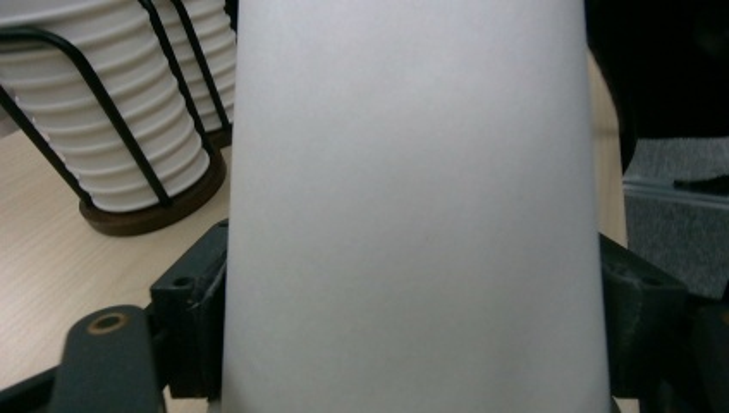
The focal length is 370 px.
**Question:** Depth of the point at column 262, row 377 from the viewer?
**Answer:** 6.1 centimeters.

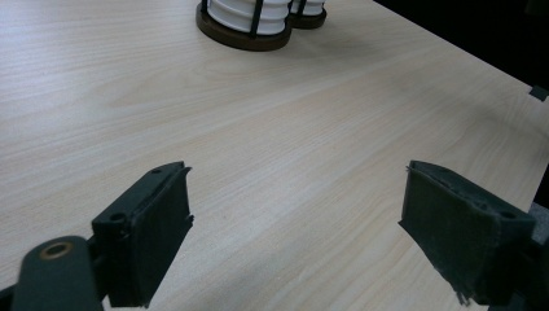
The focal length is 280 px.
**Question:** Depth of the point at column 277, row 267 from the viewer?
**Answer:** 14.2 centimeters.

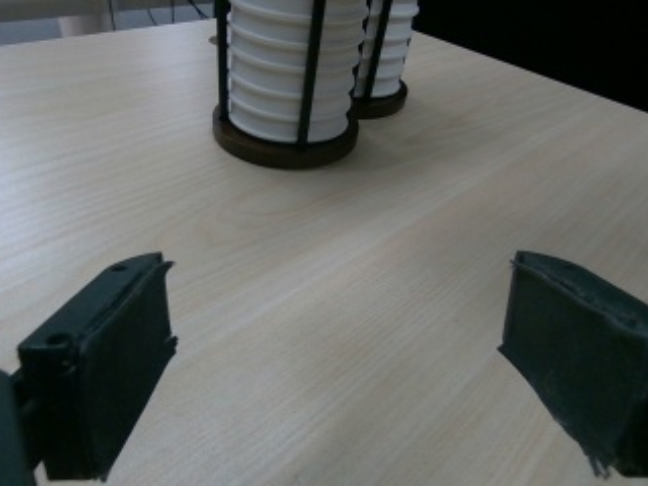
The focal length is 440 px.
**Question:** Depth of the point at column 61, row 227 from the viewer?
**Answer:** 22.0 centimeters.

